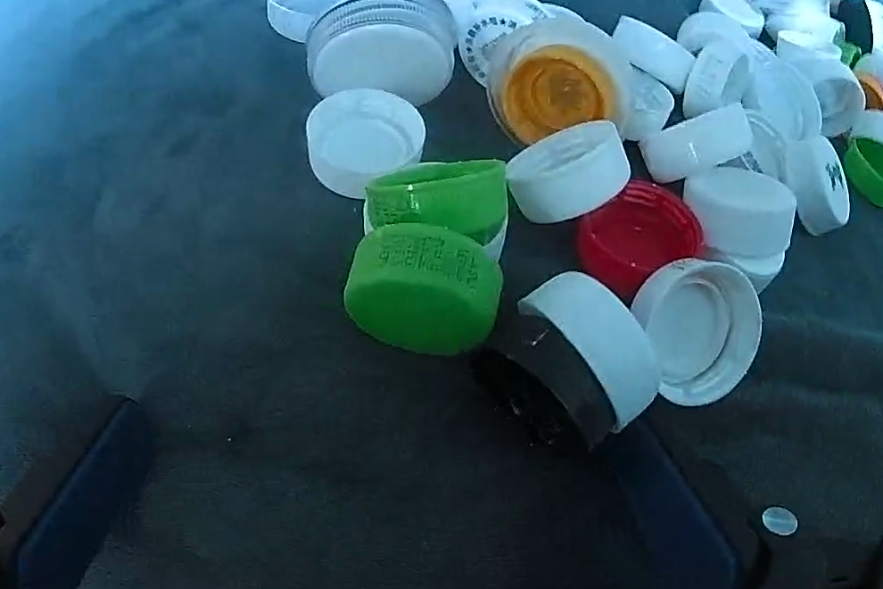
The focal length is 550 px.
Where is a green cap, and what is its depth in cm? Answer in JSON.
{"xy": [422, 286], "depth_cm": 9.5}
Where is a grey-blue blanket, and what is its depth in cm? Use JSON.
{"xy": [65, 197], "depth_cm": 14.4}
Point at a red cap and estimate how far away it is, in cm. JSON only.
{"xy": [645, 229], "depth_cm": 12.3}
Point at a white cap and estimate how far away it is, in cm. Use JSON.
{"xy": [699, 314], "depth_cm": 10.7}
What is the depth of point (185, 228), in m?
0.136
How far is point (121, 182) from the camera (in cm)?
14.6
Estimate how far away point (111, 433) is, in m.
0.095
